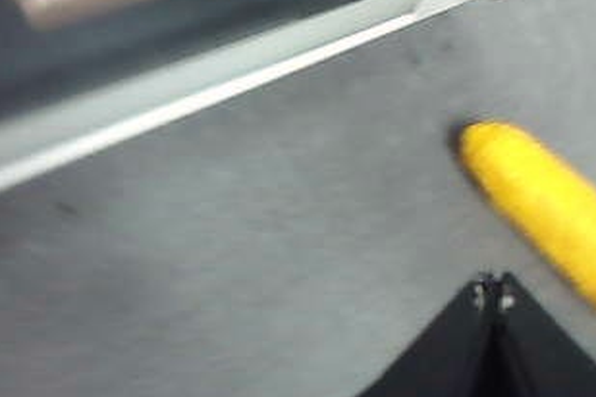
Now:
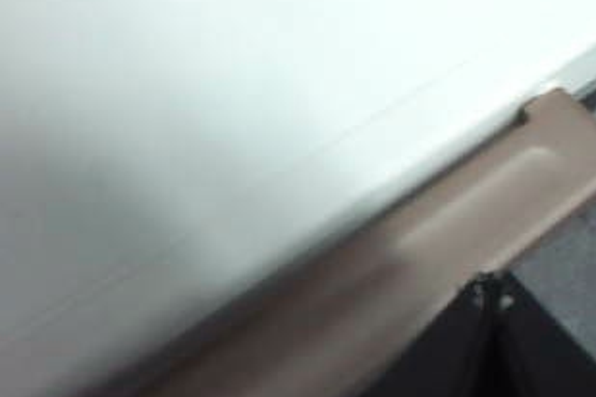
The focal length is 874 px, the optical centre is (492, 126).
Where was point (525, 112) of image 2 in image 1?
out of view
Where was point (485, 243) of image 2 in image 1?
out of view
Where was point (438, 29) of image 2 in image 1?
out of view
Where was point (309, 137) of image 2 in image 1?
out of view
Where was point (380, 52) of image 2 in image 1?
out of view
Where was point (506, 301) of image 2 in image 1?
on the gripper
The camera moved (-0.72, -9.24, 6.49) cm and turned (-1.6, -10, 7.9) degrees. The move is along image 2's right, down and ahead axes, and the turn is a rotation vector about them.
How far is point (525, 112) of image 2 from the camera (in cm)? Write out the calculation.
In image 1: out of view, so can't triangulate
Depth: about 20.5 cm
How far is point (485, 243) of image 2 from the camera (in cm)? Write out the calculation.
In image 1: out of view, so can't triangulate
Depth: about 18.3 cm
